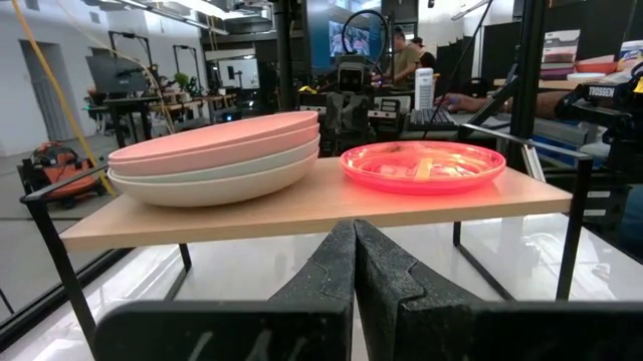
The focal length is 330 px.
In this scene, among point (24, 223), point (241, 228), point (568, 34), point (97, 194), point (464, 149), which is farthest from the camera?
point (97, 194)

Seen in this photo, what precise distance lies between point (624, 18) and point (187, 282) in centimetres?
277.6

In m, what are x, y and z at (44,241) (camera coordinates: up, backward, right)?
(-0.038, -0.212, -0.184)

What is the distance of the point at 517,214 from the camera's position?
0.250 m

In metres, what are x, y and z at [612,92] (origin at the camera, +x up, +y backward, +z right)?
(0.198, -0.700, 0.627)

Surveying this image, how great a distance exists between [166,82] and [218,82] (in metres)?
0.690

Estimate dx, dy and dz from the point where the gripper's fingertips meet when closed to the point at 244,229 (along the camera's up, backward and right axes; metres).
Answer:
(-0.014, -0.129, -0.068)

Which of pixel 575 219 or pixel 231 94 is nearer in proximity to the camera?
pixel 575 219

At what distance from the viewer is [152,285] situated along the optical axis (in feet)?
1.374

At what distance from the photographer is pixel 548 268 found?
0.405m

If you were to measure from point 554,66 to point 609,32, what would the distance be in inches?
14.74

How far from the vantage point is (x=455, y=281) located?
39.3 centimetres

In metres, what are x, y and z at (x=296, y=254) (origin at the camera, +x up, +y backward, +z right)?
(-0.103, -0.475, -0.040)

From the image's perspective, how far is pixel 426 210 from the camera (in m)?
0.246

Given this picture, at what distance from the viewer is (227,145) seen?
0.231 metres

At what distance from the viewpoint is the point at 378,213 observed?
0.801 ft

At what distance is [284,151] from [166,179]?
9.0 cm

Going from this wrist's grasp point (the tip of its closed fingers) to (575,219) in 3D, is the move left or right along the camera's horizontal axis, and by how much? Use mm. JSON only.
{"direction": "right", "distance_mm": 187}

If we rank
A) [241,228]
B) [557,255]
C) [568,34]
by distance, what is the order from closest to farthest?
[241,228], [557,255], [568,34]

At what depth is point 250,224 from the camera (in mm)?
239

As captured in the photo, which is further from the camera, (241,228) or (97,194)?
(97,194)

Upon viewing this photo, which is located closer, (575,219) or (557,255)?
(575,219)

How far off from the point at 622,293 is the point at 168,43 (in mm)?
4740

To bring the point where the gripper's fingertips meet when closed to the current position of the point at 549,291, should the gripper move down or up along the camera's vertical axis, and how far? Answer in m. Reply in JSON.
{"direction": "down", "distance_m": 0.103}

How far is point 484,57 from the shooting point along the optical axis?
298.6cm

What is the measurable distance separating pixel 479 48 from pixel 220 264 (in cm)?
333.0

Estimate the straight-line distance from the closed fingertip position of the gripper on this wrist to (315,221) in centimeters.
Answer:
13.3
